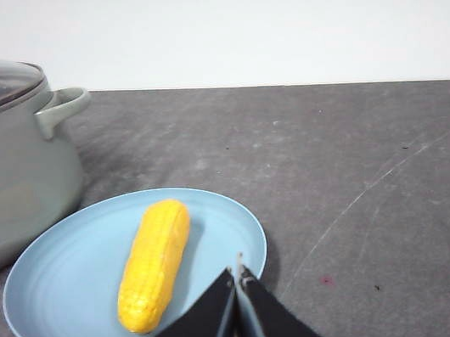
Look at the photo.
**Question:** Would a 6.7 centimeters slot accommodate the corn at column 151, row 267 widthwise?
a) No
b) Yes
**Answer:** b)

